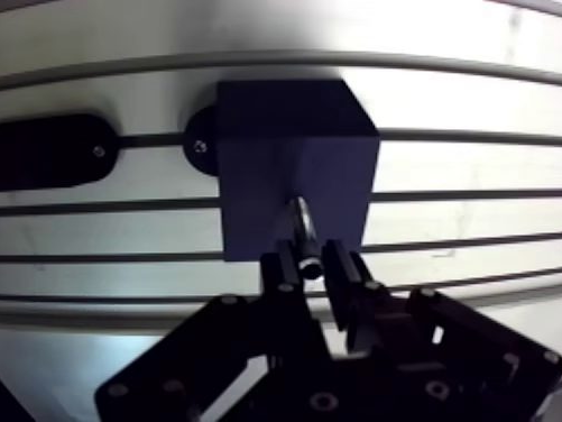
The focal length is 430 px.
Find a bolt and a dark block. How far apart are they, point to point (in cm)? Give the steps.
Bolt: pixel (117, 390), depth ≈ 9.2 cm
Dark block: pixel (297, 130), depth ≈ 19.0 cm
Offset across the image ≈ 9.6 cm
Depth offset = 19.0 - 9.2 = 9.8 cm
Total distance = √(offset across the image² + depth offset²) = √(9.6² + 9.8²) = 13.7 cm
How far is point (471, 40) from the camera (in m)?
0.22
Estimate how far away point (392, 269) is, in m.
0.34
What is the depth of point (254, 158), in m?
0.19
